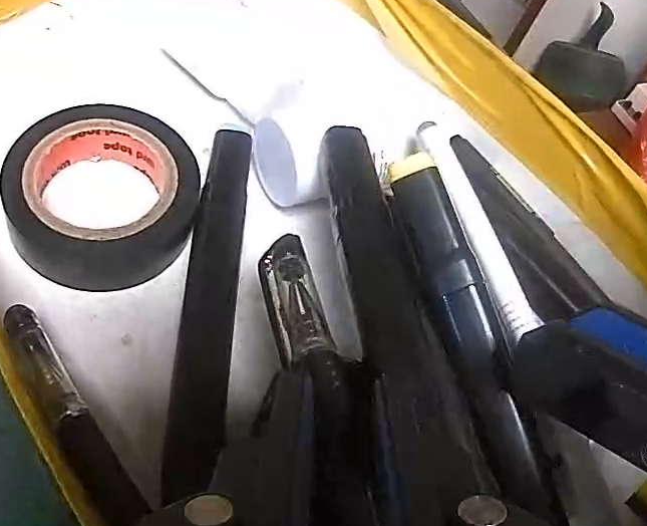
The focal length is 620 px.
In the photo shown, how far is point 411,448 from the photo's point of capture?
97 millimetres

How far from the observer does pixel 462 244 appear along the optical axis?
151 millimetres

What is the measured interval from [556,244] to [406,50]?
10.0 cm

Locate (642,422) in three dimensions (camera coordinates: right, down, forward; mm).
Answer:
(58, 30, 100)

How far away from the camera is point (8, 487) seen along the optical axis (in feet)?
0.44

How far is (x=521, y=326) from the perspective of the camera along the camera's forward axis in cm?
14.6

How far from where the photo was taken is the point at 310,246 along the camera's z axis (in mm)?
184

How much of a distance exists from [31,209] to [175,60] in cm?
8.2

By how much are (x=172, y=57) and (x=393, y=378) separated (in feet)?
0.47

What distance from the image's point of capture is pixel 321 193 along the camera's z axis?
0.19m

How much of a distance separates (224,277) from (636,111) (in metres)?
1.09

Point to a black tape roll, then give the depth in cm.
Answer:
[101,198], 18.2 cm

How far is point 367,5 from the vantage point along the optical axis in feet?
0.80

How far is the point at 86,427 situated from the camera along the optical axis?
132mm

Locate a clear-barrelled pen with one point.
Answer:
(302, 309)

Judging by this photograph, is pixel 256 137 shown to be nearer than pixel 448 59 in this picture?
Yes

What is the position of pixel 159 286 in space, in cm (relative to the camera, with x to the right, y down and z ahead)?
(-4.8, 0.7, 17.6)

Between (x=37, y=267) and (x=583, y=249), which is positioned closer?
(x=37, y=267)

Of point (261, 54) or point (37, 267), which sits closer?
point (37, 267)

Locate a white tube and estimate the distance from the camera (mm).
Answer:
(281,155), 191 mm
